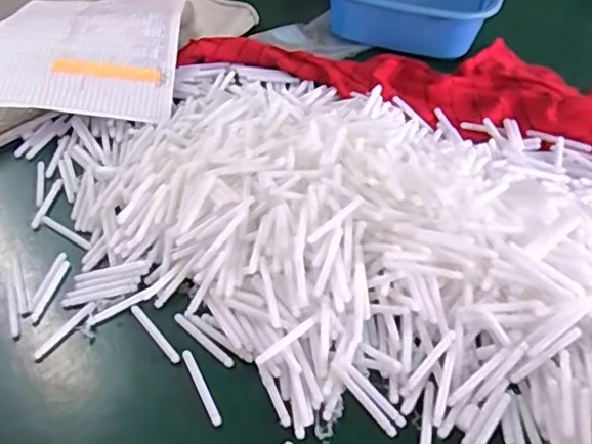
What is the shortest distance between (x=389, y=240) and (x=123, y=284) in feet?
0.692

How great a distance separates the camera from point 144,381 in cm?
42.8

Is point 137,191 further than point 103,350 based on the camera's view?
Yes

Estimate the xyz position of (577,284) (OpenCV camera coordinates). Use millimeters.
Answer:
(199, 44, 466)

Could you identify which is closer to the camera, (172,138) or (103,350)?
(103,350)

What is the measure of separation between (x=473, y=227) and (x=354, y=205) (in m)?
0.089

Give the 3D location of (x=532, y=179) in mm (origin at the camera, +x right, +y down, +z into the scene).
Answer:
(196, -37, 535)

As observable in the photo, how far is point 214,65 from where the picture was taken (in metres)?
0.671

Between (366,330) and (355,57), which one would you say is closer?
(366,330)

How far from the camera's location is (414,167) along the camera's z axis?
0.521 m

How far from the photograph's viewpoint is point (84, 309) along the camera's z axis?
459 millimetres

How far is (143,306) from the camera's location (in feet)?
1.533

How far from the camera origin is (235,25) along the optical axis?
74.2 cm

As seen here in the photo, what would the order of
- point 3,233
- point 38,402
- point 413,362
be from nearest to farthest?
point 38,402
point 413,362
point 3,233

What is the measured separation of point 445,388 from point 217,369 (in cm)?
15.8

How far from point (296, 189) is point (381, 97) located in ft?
0.536

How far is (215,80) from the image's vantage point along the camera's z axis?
2.158 ft

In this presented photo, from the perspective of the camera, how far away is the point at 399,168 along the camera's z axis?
1.719ft

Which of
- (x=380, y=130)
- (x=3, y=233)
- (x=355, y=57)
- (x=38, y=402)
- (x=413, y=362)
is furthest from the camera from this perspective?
(x=355, y=57)

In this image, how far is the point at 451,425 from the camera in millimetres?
430

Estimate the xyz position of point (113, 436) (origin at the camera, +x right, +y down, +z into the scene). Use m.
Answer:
(-0.121, 0.141, 0.401)

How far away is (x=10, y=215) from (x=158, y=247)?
0.477 feet

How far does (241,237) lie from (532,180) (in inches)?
9.81
